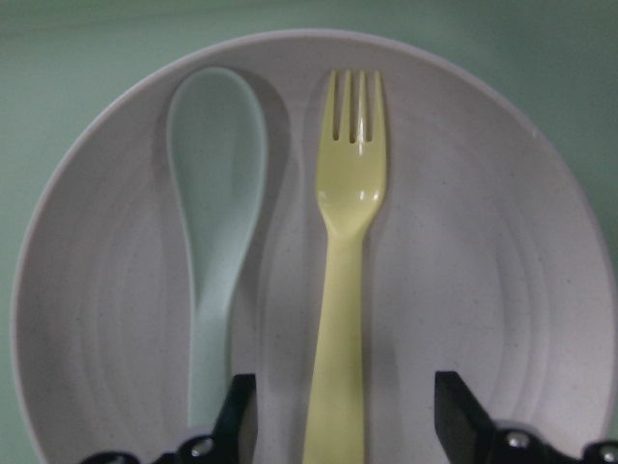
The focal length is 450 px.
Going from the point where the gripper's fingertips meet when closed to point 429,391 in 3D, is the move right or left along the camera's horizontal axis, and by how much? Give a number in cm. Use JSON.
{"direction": "right", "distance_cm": 3.2}

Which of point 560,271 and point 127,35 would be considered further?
point 127,35

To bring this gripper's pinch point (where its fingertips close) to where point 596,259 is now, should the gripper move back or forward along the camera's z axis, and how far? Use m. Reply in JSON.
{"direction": "back", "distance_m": 0.022}

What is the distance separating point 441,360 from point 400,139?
0.082 m

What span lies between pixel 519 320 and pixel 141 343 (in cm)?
13.9

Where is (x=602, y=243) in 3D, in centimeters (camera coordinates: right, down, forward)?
(9.0, 0.3, 13.7)

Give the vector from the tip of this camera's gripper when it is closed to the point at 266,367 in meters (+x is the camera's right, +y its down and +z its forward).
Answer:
(-0.029, -0.007, 0.008)

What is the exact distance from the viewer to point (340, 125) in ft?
0.528

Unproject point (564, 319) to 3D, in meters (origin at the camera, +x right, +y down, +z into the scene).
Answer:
(0.085, 0.029, 0.150)

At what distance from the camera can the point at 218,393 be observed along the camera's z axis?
16.1 cm

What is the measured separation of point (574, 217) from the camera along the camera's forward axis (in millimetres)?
141

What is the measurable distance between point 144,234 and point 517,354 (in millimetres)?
142

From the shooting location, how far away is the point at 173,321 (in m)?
0.169

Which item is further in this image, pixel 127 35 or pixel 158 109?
pixel 127 35

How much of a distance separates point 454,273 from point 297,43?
0.319 ft

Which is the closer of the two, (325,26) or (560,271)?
(560,271)

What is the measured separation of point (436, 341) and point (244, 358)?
72 mm

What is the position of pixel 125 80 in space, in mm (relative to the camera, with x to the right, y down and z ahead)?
(-73, -60, 177)

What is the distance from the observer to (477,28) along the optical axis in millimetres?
168

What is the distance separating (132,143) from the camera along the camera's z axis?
157 mm

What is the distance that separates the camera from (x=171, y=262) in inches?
6.65

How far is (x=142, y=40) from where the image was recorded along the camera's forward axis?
177 mm

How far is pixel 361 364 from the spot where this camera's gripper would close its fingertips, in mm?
12

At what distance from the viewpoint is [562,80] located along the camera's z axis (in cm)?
16.5

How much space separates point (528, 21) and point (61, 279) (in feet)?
0.637
